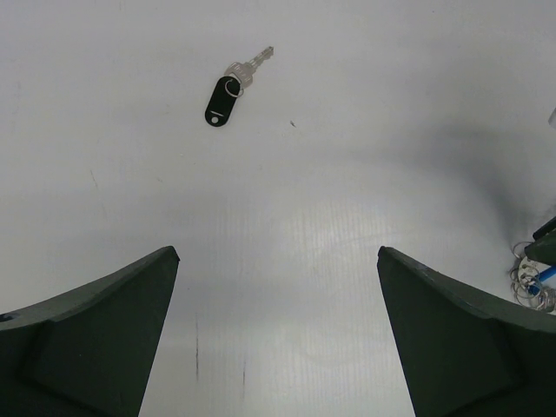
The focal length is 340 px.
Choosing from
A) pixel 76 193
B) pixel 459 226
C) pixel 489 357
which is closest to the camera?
pixel 489 357

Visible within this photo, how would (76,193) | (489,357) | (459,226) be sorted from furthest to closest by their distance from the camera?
(459,226) > (76,193) > (489,357)

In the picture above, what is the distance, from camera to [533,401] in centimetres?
6.2

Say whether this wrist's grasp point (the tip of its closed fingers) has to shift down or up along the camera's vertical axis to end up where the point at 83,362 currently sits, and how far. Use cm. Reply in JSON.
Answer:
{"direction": "down", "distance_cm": 1.8}

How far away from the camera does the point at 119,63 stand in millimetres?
307

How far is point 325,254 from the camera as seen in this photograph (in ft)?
1.011

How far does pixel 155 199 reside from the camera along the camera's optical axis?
0.990 ft

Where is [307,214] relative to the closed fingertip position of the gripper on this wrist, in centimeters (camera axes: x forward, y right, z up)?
(16.0, 2.6, 1.7)

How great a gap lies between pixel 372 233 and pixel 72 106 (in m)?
0.293

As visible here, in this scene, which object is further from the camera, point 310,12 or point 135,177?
point 310,12

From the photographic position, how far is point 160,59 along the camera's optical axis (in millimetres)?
310

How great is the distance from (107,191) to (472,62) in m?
0.365

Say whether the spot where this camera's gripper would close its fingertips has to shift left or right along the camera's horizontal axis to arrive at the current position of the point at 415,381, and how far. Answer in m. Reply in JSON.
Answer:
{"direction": "right", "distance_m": 0.046}

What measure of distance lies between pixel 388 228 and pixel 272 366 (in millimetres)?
161

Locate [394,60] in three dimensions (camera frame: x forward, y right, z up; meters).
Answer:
(0.324, 0.110, 0.147)

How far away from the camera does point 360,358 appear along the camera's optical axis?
11.97 inches

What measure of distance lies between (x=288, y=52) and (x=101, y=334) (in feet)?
0.982

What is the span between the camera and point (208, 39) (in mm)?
314

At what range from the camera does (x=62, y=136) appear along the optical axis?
0.300 metres

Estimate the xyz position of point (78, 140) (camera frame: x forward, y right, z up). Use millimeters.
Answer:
(301, -179, 66)

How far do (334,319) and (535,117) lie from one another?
277mm

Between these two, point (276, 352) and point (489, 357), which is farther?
point (276, 352)

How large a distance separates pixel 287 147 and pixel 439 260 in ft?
0.574

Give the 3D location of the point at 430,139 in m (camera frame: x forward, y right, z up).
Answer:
(0.322, 0.143, 0.071)

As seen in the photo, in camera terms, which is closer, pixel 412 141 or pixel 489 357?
pixel 489 357

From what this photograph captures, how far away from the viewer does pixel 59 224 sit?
0.295 metres

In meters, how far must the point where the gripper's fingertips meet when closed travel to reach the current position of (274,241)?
0.157
